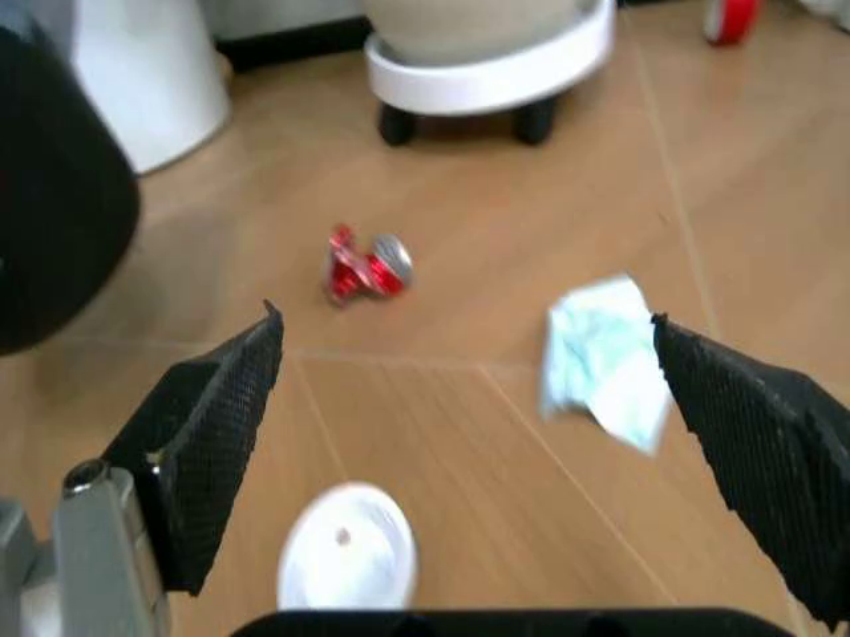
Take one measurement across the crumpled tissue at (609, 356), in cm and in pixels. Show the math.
Physical span ≈ 13.3 cm
Opposite edges: (601, 425), (620, 277)
Span in the image = sqrt((620 - 601)^2 + (425 - 277)^2) = 149 px
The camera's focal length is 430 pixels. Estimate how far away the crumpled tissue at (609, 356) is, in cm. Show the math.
Distance from the camera = focal length * physical span / span in the image = 430 * 13.3 / 149 = 38.4 cm
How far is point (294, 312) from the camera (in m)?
0.513
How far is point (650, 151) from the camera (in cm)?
57.4
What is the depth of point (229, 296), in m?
0.558
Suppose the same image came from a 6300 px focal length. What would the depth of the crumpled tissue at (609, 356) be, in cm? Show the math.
Distance from the camera = focal length * physical span / span in the image = 6300 * 13.3 / 149 = 562.3 cm
